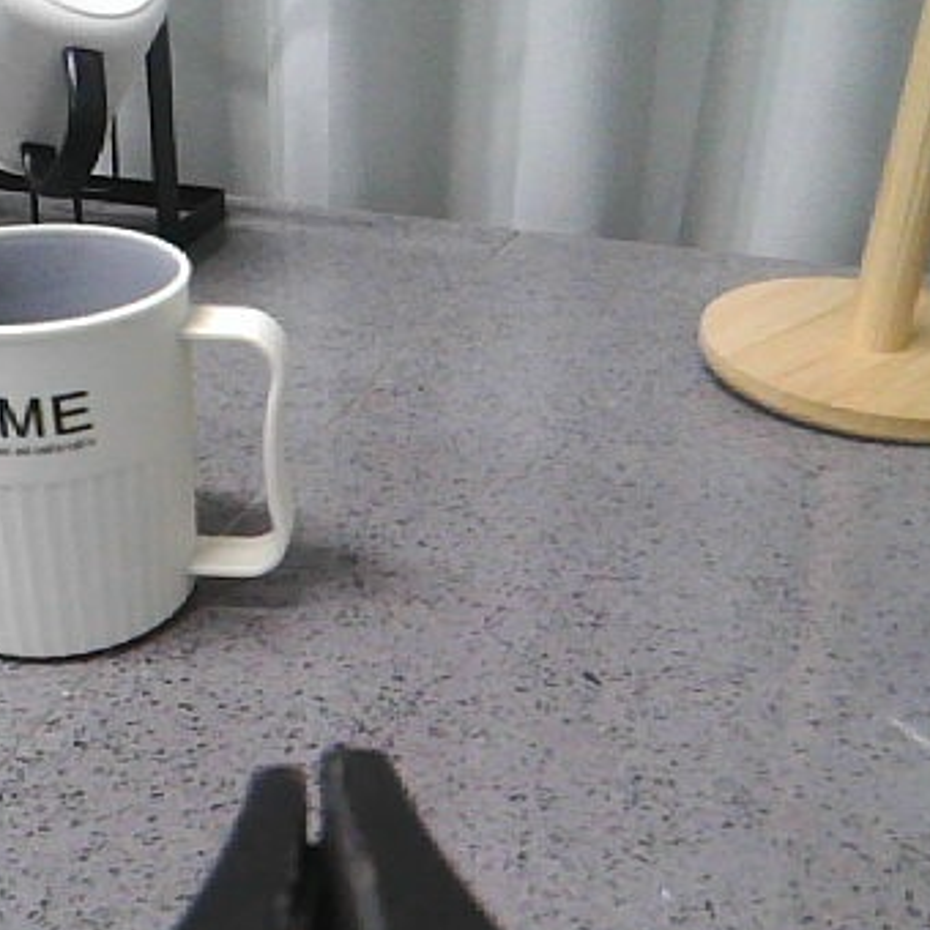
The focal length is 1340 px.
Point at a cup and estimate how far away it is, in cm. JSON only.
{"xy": [28, 343], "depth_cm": 31.1}
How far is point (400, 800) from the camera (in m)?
0.103
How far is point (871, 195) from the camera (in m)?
0.652
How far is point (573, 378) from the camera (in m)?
0.523
